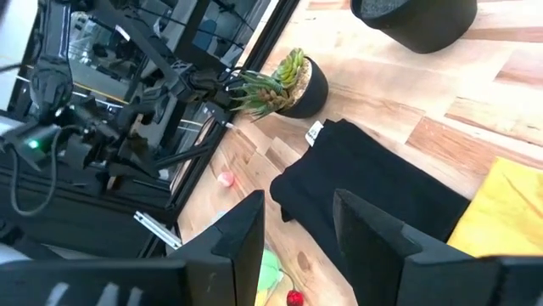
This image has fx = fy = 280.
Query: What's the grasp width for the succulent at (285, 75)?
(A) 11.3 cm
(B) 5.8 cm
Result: (B)
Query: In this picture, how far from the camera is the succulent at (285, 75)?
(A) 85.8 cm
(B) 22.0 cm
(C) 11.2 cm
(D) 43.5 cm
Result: (D)
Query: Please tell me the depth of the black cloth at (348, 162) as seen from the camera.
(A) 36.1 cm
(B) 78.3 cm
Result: (A)
